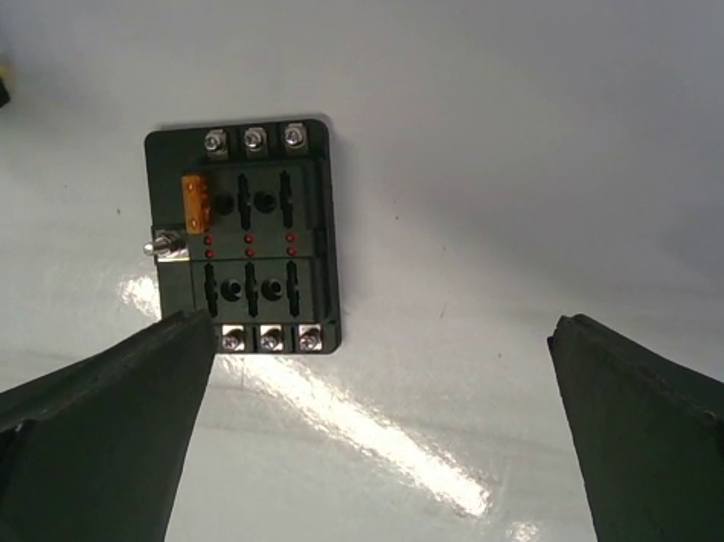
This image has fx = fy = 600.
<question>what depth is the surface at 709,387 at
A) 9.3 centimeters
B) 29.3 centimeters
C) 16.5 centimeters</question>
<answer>A</answer>
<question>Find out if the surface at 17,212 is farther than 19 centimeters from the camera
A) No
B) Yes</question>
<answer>B</answer>
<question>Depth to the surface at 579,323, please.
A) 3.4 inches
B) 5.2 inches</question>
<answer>B</answer>
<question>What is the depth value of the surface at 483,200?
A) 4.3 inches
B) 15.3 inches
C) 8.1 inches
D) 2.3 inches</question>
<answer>C</answer>
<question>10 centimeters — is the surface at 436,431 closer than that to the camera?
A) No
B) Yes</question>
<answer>A</answer>
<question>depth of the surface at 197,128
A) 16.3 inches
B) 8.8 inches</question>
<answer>B</answer>
